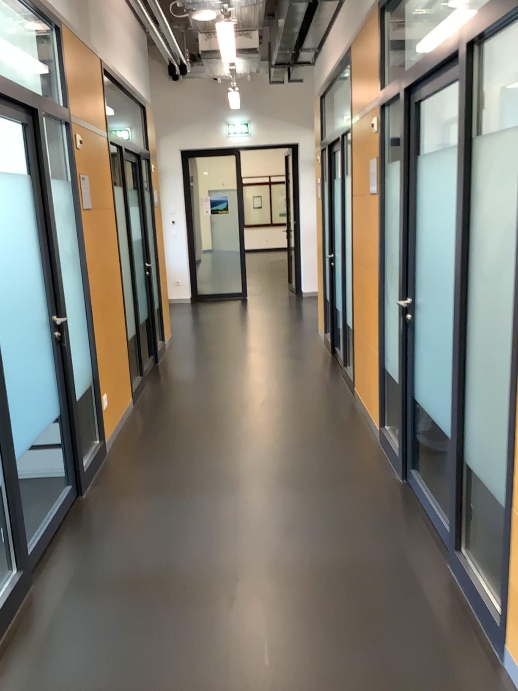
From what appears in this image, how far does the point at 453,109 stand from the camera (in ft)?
8.40

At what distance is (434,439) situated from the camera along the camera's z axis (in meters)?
3.14

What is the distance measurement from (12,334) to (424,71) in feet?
7.17

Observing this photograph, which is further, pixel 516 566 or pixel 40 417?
pixel 40 417

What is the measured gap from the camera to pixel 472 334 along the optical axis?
2480mm

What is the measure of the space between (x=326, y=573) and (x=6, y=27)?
385cm

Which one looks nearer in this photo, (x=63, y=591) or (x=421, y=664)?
(x=421, y=664)

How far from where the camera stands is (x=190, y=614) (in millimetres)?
2614

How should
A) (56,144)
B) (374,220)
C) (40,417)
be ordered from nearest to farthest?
1. (40,417)
2. (56,144)
3. (374,220)

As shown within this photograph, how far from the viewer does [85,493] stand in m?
3.77

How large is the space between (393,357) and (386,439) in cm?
62

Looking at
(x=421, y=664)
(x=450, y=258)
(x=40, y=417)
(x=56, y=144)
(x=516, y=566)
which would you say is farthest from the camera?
(x=56, y=144)

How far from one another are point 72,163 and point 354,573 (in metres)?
2.79

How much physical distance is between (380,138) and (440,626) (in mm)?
2728

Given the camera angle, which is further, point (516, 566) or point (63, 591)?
point (63, 591)

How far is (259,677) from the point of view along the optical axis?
2249mm

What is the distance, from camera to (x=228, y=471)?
4004mm

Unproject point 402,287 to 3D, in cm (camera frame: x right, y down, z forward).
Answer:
(76, -31, 361)

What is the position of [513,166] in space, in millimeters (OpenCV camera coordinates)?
(731, -513, 1967)

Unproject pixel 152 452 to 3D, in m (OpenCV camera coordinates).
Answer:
(-0.70, 0.70, 4.39)

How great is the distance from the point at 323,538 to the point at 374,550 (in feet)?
0.83

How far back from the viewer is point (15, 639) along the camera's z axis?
8.21 ft

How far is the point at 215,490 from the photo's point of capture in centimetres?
374
